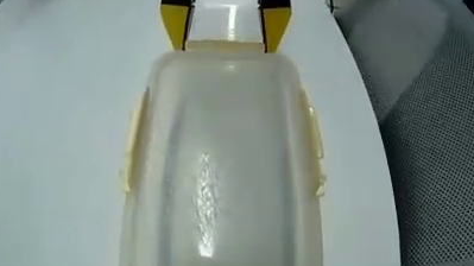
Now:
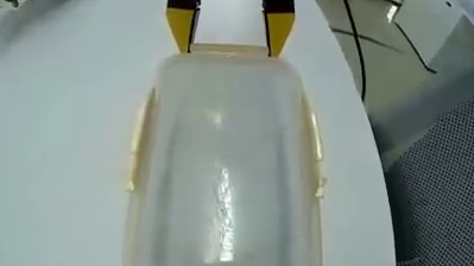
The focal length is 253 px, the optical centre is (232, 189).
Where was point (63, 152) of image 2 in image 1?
[117, 32]
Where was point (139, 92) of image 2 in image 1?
hidden
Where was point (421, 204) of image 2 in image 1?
[378, 58]
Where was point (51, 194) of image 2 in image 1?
[107, 50]
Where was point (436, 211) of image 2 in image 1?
[389, 57]
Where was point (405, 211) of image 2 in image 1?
[368, 67]
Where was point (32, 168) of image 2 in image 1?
[91, 43]
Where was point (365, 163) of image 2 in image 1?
[328, 33]
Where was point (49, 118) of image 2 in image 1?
[105, 20]
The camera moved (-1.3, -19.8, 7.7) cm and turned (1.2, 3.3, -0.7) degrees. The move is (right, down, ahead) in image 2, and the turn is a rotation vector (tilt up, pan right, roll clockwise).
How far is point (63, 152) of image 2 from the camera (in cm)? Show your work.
In image 1: (117, 32)
Lens distortion: too large to triangulate
Estimated depth ≈ 22.0 cm
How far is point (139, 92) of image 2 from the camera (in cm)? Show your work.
In image 1: hidden, so can't triangulate
Estimated depth ≈ 25.3 cm
